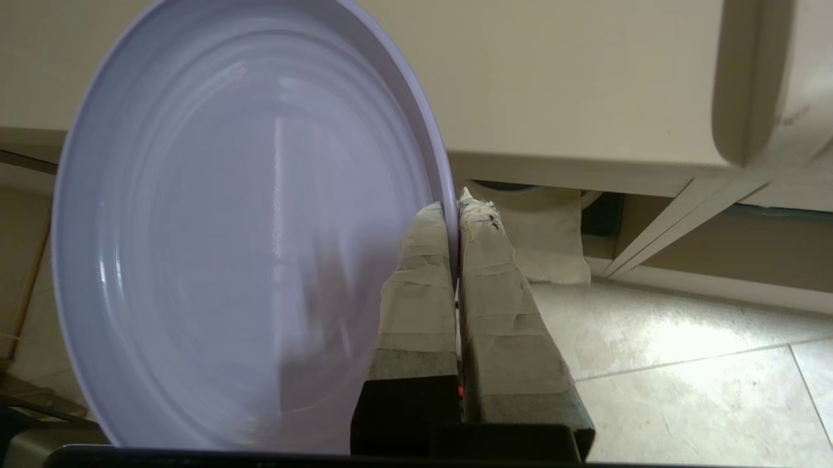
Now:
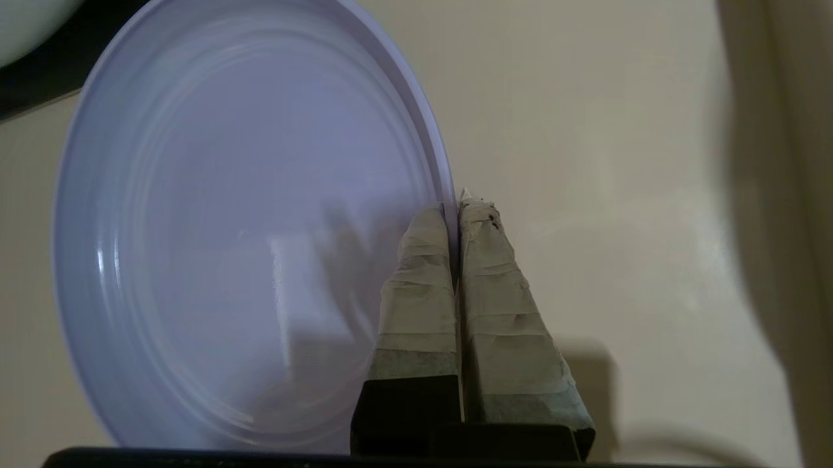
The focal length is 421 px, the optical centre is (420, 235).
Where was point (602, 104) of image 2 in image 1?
out of view
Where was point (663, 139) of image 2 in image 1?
out of view
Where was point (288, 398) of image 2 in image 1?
out of view
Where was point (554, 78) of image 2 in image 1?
out of view
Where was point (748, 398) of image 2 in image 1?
out of view
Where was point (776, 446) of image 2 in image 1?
out of view
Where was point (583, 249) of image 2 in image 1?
out of view
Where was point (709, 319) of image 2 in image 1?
out of view
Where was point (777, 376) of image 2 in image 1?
out of view
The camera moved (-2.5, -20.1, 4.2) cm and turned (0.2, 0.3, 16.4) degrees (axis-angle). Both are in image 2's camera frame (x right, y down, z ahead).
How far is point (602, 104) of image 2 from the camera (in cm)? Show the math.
In image 1: out of view, so can't triangulate
Depth by eye: about 12.8 cm
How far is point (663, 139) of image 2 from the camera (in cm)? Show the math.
In image 1: out of view, so can't triangulate
Depth by eye: about 12.1 cm
